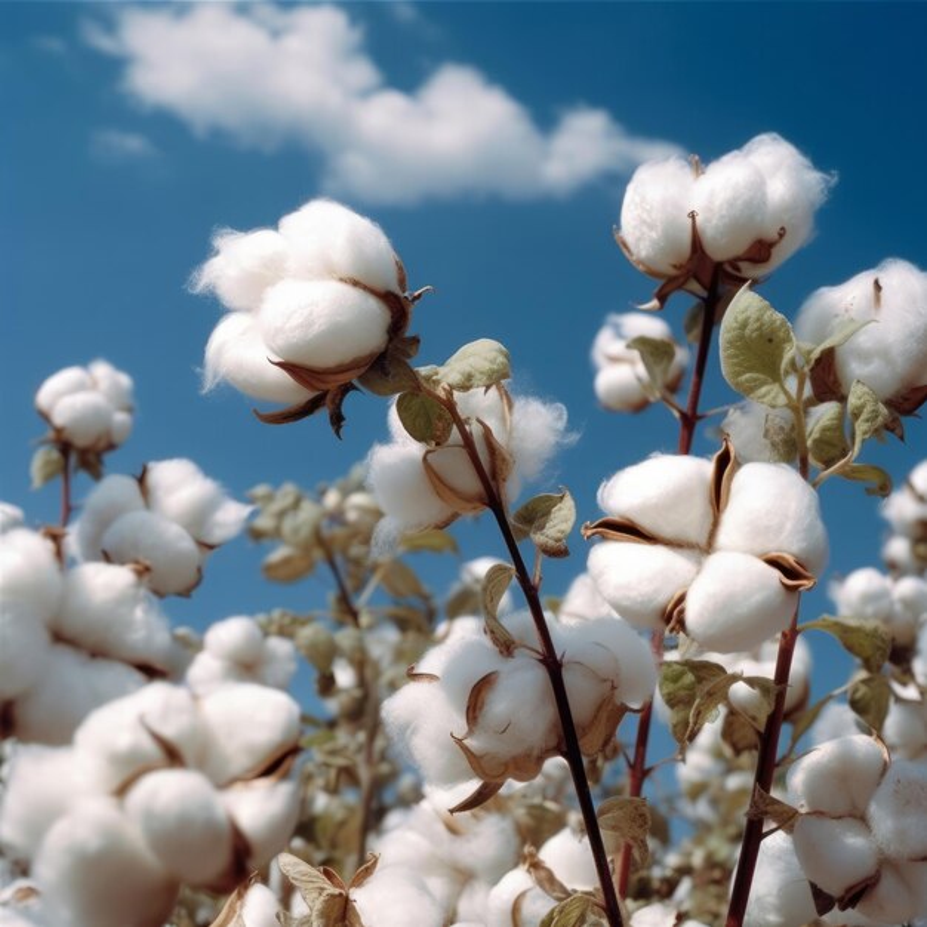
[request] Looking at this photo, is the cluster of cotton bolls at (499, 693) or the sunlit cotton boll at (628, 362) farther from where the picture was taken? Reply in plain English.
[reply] The sunlit cotton boll sits farther back.
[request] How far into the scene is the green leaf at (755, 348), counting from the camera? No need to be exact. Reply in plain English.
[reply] It's about 73 centimetres away.
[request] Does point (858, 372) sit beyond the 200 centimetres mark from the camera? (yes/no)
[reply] no
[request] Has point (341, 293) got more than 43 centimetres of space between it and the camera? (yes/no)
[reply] yes
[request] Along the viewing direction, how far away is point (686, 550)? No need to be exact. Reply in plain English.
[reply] It's 70 centimetres away.
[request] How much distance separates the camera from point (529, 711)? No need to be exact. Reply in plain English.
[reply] I'd estimate 69 centimetres.
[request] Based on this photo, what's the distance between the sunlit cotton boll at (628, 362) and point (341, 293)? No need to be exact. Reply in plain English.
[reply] Somewhere around 53 centimetres.
